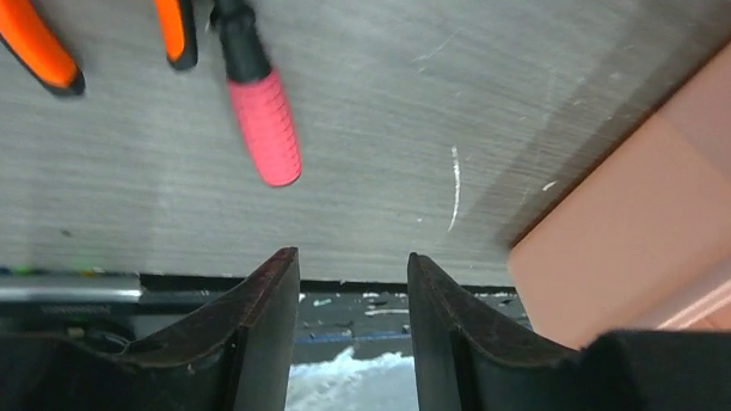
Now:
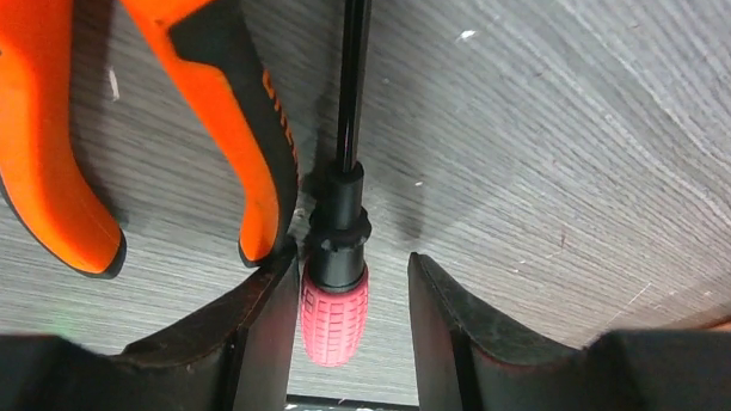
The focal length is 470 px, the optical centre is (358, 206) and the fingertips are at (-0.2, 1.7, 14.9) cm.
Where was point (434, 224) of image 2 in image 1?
[320, 12]
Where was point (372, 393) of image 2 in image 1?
[367, 268]
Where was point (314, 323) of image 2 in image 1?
[243, 127]
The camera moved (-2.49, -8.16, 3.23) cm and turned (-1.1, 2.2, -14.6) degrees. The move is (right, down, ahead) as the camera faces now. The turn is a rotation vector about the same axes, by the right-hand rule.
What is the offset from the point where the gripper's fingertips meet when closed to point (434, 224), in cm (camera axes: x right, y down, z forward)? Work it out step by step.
Match in image 1: (320, 12)
Lens distortion: small
Corrected for the turn = (320, 12) rotated by (1.1, -2.2, 14.6) degrees = (353, -5)
Parallax in y = -5 − 224 = -229 px
Pixels from centre = -5 − 206 = -211 px
Depth = (focal length × move down − pixels from centre × move ahead) / parallax = (470 × (-8.16) − (-211) × 3.23) / (-229) = (-3835.2 − (-681.53)) / (-229) = -3153.67 / (-229) = 13.8 cm
Right of the camera = (x − centre x) × depth / focal length = (434 − 358) × 13.8 / 470 = 2.2 cm
Down from the camera = (y − centre y) × depth / focal length = (224 − 206) × 13.8 / 470 = 0.5 cm
Offset = (right, down, depth) − fingertips = (2.2, 0.5, 13.8) − (-0.2, 1.7, 14.9) = (2.4, -1.2, -1.1) cm
Would closing now pinch that exact spot? maybe
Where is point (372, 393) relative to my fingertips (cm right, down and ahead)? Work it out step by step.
Match in image 1: (367, 268)
Lens distortion: small
Corrected for the turn = (367, 268) rotated by (1.1, -2.2, 14.6) degrees = (334, 257)
Parallax in y = 257 − 393 = -136 px
Pixels from centre = 257 − 206 = 51 px
Depth = (focal length × move down − pixels from centre × move ahead) / parallax = (470 × (-8.16) − 51 × 3.23) / (-136) = (-3835.2 − 164.73) / (-136) = -3999.93 / (-136) = 29.4 cm
Right of the camera = (x − centre x) × depth / focal length = (372 − 358) × 29.4 / 470 = 0.9 cm
Down from the camera = (y − centre y) × depth / focal length = (393 − 206) × 29.4 / 470 = 11.7 cm
Offset = (right, down, depth) − fingertips = (0.9, 11.7, 29.4) − (-0.2, 1.7, 14.9) = (1.1, 10.0, 14.5) cm
Would closing now pinch that exact spot? no
